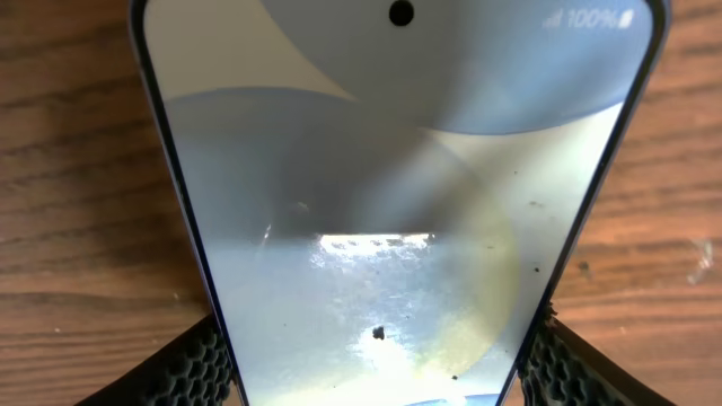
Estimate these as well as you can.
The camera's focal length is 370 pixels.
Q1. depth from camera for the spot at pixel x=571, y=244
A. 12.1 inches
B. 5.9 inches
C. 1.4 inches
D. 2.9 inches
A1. D.

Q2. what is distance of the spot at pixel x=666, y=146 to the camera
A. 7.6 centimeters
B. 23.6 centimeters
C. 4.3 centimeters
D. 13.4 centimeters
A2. A.

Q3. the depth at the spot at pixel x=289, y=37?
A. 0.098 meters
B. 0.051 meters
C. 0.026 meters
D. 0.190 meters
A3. B.

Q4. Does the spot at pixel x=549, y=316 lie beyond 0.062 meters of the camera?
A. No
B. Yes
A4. B.

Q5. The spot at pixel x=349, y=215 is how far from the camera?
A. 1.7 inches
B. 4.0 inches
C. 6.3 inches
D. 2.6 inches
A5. D.

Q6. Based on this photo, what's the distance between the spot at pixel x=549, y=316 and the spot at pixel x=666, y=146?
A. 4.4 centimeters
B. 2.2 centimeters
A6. A.

